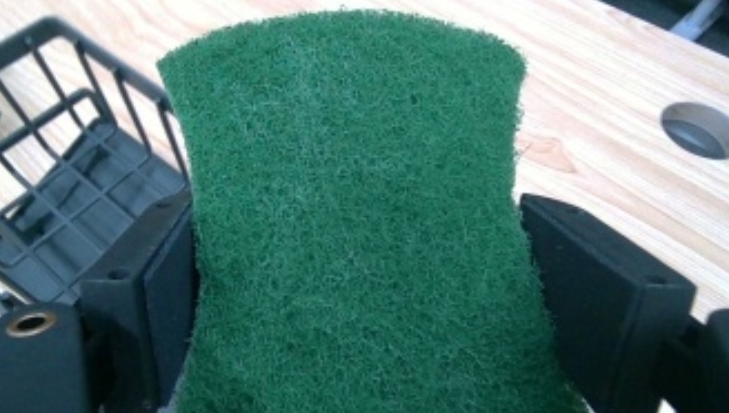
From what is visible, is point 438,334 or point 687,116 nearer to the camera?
point 438,334

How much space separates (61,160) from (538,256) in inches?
8.98

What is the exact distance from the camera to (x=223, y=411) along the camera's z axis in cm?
7.4

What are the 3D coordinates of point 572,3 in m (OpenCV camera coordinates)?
(0.166, -0.163, 0.402)

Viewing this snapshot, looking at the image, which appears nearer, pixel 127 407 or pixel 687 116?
pixel 127 407

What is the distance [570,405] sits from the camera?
82 millimetres

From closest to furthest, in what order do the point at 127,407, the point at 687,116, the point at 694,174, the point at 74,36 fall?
1. the point at 127,407
2. the point at 74,36
3. the point at 694,174
4. the point at 687,116

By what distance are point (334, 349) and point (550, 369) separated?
0.118ft

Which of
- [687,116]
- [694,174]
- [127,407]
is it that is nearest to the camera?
[127,407]

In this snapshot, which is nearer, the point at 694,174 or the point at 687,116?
the point at 694,174

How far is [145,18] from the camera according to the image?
1.164 feet

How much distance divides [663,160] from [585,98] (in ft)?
0.206

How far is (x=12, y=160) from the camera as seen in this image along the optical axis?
276 millimetres

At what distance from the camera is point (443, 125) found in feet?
0.283

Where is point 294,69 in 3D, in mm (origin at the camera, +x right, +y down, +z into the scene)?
(-13, -24, 85)

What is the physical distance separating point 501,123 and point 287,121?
0.039 meters

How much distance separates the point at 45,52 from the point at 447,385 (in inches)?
14.87

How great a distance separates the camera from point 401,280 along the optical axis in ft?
0.261

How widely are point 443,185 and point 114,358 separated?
0.189 ft

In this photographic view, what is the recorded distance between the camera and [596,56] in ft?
1.207

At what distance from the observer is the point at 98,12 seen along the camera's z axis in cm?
35.5

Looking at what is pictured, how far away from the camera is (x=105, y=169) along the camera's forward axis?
23.6cm

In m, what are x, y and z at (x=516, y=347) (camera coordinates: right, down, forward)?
(0.025, 0.023, 0.081)
